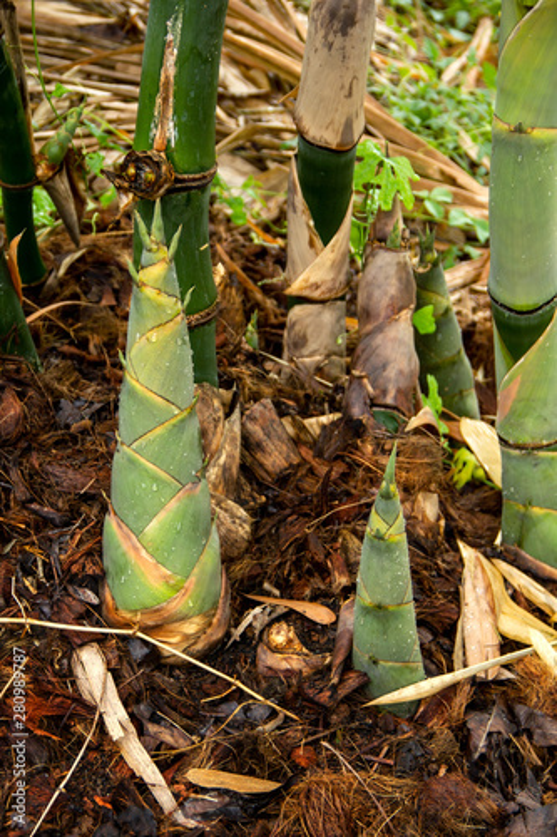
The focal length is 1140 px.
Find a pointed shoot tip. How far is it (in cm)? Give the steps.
Pixel: (390, 476)
Opposite edges: (387, 496), (395, 442)
Apparent span = √((395 - 387)² + (496 - 442)²) = 55 px
Actual span ≈ 4.1 cm
Depth = focal length · actual span / apparent span = 1140 · 4.1 / 55 = 85.0 cm
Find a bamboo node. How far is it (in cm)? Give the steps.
Pixel: (154, 176)
Opposite edges: (102, 171), (211, 179)
Apparent span = √((211 - 102)² + (179 - 171)²) = 109 px
Actual span ≈ 8.7 cm
Depth = focal length · actual span / apparent span = 1140 · 8.7 / 109 = 91.0 cm
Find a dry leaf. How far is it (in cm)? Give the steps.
Pixel: (121, 724)
Opposite edges: (77, 648), (184, 826)
Apparent span = √((184 - 77)² + (826 - 648)²) = 208 px
Actual span ≈ 16.9 cm
Depth = focal length · actual span / apparent span = 1140 · 16.9 / 208 = 92.6 cm
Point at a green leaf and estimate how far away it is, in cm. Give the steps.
Pixel: (435, 404)
Opposite edges: (429, 375), (444, 434)
Apparent span = √((444 - 429)² + (434 - 375)²) = 61 px
Actual span ≈ 6.5 cm
Depth = focal length · actual span / apparent span = 1140 · 6.5 / 61 = 121.5 cm
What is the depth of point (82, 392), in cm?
117.5
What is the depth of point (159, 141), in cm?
93.1
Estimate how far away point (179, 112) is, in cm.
93.1
